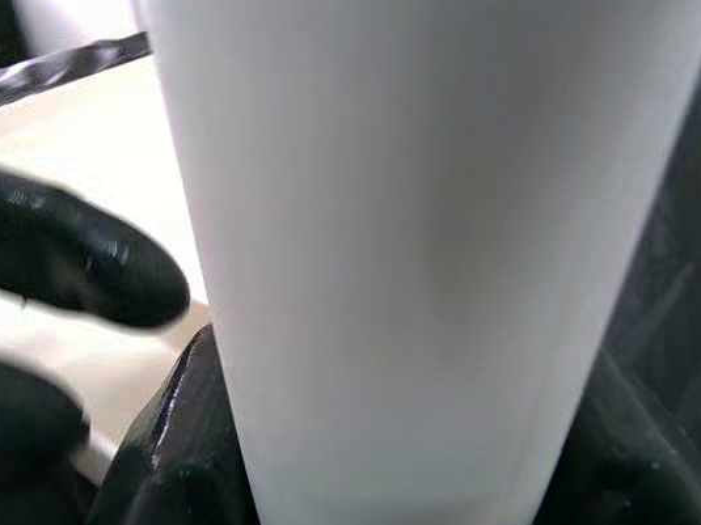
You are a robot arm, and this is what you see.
Input: Compared to the surface at (x=540, y=461), how much farther from the lens is the surface at (x=122, y=300)? Report lengths in m. Answer in a sentence.
Output: Compared with the surface at (x=540, y=461), the surface at (x=122, y=300) is farther from the lens by 0.052 m.
Input: Estimate depth: the surface at (x=537, y=180). Report lengths in m. Answer in a sentence.
Output: The distance from the camera to the surface at (x=537, y=180) comes out to 0.047 m.
Input: Roughly how far is the surface at (x=295, y=70) from the surface at (x=450, y=117) in the actual scene? Report lengths in m. Answer in a sentence.
Output: A string stretched from the surface at (x=295, y=70) to the surface at (x=450, y=117) would measure 0.013 m.
Input: Does the surface at (x=295, y=70) lie beyond 0.03 m of the camera? Answer yes or no.
Output: yes
Input: I need the actual distance from the surface at (x=540, y=461) to the surface at (x=236, y=1), not the on-screen one. Report lengths in m. Answer in a sentence.
Output: The segment joining the surface at (x=540, y=461) and the surface at (x=236, y=1) has a length of 0.054 m.
Input: Check whether the distance from the camera to the surface at (x=489, y=41) is below 0.08 m. Answer yes or no.
Output: yes
Input: Does the surface at (x=236, y=1) fall at a range of less than 0.069 m from the camera? Answer yes or no.
Output: yes
Input: What's the camera's distance to the surface at (x=450, y=117)? Report lengths in m. Answer in a sentence.
Output: The z-distance from the camera to the surface at (x=450, y=117) is 0.043 m.
